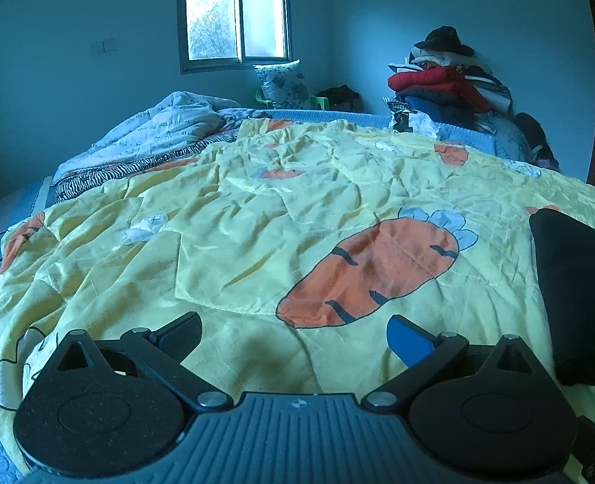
Prompt: Is the distance from the camera to the point at (98, 251) greater than the distance to the point at (388, 32)?
Response: No

Prompt: How do the point at (80, 82) and the spot at (166, 130) compare, which is closer to the camera? Tell me briefly.
Response: The spot at (166, 130).

Prompt: Depth of the point at (289, 406) from the viewer? Tell me briefly.
Response: Maybe 5.8 centimetres.

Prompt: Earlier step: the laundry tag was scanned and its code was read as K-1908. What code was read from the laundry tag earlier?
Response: The laundry tag's code was K-1908.

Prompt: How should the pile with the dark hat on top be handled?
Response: Lift items off one at a time from the top so the pile doesn't topple.

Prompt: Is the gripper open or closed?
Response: It is open.

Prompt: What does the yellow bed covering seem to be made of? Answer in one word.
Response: Fabric

